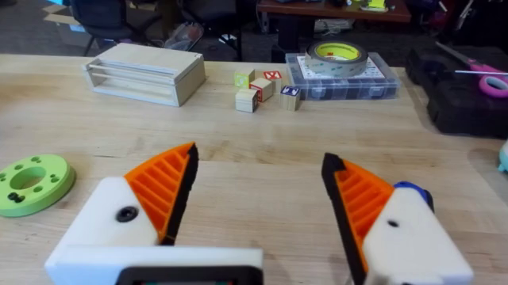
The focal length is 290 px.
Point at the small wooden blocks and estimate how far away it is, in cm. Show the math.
Pixel: (262, 89)
Endpoints: (258, 78), (269, 97)
Size in the image = sqrt((269 - 258)^2 + (97 - 78)^2) = 22 px
True size ≈ 3.9 cm
Depth = focal length * true size / size in the image = 290 * 3.9 / 22 = 51.4 cm
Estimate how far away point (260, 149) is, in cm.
42.3
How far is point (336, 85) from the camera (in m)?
0.50
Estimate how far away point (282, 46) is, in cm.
151.7
